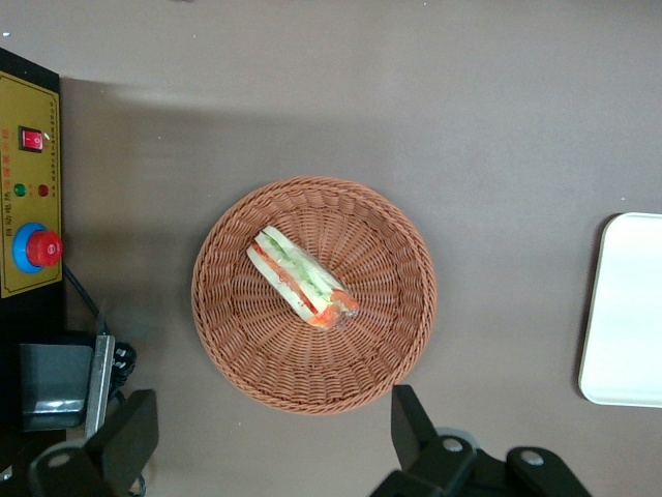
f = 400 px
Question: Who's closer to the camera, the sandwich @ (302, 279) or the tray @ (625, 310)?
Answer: The sandwich.

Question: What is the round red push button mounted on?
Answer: The round red push button is on a yellow control panel.

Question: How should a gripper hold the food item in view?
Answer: Grip it gently along its sides so that the soft bread and filling are not squashed.

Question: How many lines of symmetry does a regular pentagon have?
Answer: A regular pentagon has five lines of symmetry.

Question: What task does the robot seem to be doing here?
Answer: It seems to be picking up a sandwich from a wicker basket or placing it there.

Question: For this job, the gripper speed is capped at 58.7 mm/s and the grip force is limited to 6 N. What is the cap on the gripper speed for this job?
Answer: 58.7 mm/s

